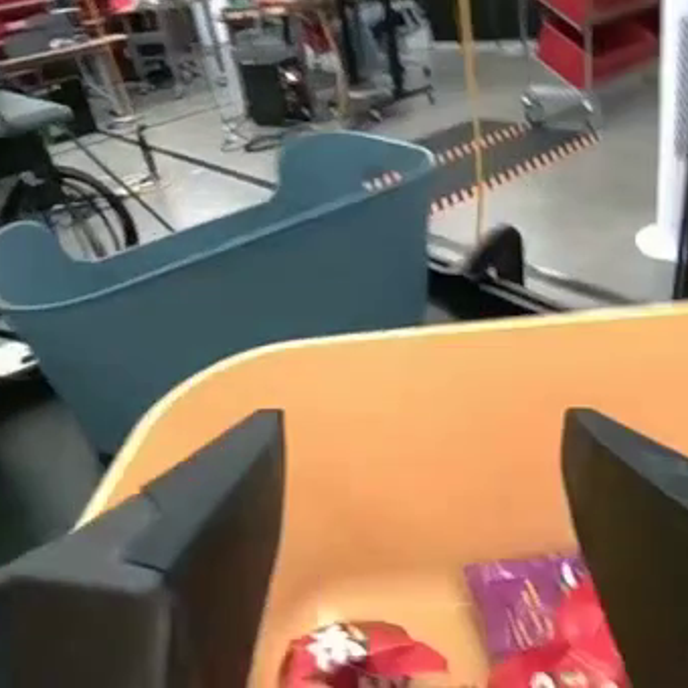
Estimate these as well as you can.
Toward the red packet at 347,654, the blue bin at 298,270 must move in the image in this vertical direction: down.
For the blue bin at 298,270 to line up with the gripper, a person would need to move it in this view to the right.
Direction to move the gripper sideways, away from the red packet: right.
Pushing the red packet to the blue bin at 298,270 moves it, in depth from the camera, farther
